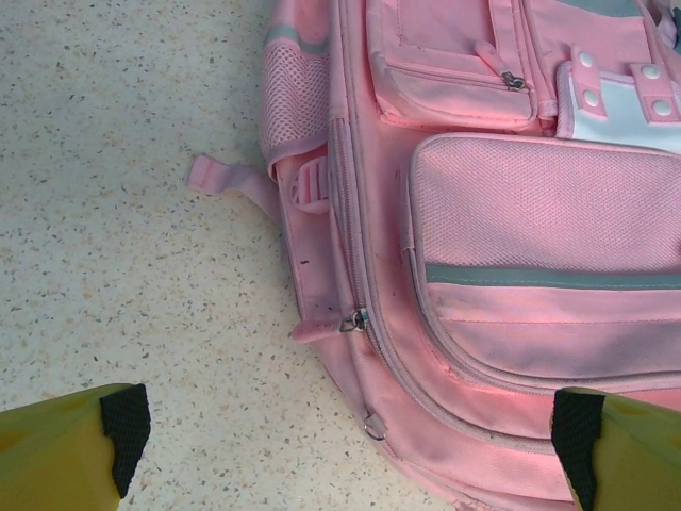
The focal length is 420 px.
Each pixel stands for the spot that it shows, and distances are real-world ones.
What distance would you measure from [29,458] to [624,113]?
0.364m

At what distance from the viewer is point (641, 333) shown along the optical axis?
0.218 m

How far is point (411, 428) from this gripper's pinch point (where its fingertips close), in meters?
0.123

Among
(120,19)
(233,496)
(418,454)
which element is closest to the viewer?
(418,454)

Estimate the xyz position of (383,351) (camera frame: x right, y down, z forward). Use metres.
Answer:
(0.021, 0.047, 0.199)

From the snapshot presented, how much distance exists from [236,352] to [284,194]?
0.108 metres

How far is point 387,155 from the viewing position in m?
0.238

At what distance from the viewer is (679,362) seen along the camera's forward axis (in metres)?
0.208

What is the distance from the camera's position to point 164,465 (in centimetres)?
24.6

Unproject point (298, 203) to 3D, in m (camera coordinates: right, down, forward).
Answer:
(-0.025, -0.030, 0.245)

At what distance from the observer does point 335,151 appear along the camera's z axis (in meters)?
0.227

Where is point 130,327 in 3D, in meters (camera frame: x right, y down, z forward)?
(-0.133, 0.046, 0.260)

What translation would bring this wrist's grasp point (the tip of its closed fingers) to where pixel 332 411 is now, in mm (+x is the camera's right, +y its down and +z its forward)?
(-7, 70, 184)

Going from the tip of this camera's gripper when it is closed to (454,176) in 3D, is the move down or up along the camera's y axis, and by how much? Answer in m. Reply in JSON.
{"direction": "up", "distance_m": 0.078}

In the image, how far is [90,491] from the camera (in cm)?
7.6

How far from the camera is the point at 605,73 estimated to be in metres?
0.305

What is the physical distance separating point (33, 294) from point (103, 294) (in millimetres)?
40

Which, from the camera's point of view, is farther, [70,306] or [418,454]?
[70,306]

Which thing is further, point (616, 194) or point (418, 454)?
point (616, 194)

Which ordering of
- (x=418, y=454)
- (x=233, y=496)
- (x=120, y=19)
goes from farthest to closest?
(x=120, y=19) > (x=233, y=496) > (x=418, y=454)

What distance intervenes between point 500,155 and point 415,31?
100mm

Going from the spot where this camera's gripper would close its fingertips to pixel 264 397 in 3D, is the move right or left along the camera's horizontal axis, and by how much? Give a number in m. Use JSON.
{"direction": "left", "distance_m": 0.051}

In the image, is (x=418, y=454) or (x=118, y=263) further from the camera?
(x=118, y=263)

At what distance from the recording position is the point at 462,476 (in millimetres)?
204

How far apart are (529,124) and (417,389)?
181 mm

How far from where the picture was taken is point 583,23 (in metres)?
0.316

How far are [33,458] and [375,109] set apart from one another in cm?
22.7
